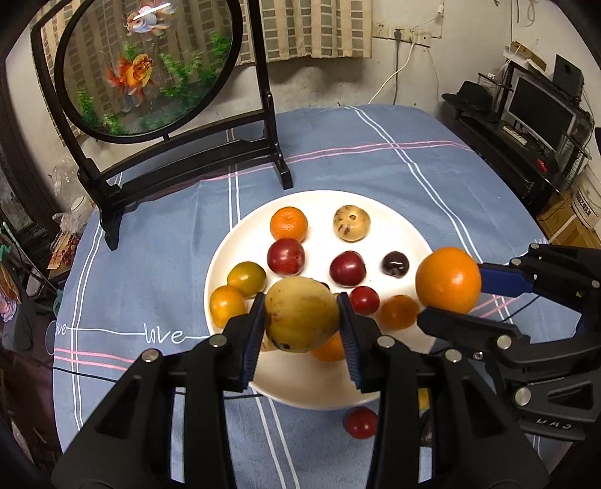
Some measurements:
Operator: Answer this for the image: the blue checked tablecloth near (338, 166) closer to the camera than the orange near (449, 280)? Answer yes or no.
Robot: no
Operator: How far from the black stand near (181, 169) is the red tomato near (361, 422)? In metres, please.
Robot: 0.433 metres
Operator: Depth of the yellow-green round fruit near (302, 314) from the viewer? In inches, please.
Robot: 3.8 inches
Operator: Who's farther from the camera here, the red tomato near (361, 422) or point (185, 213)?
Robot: point (185, 213)
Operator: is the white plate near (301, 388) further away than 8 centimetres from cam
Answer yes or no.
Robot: yes
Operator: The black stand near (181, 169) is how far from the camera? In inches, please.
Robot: 13.8 inches
